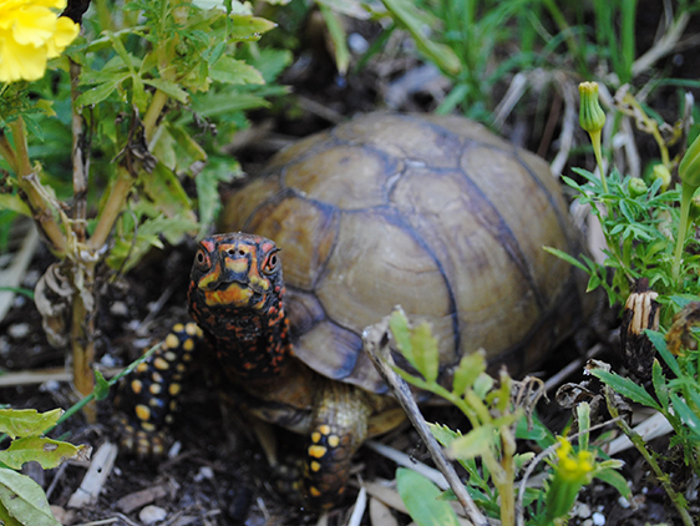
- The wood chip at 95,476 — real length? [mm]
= 24
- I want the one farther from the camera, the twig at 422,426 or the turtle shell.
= turtle shell
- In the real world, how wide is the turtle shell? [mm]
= 101
